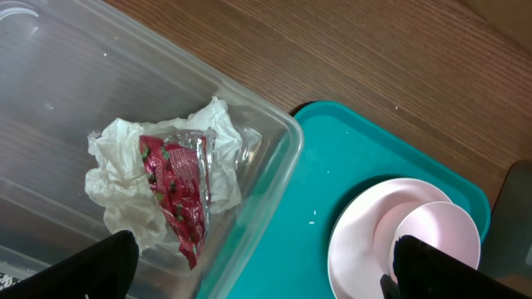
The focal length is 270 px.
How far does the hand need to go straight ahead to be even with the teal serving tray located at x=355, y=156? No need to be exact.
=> about 9 inches
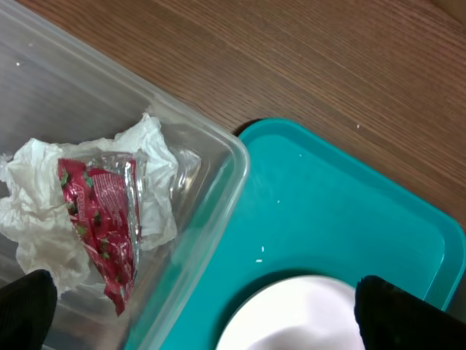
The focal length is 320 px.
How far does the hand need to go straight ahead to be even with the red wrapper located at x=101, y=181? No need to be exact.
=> about 6 inches
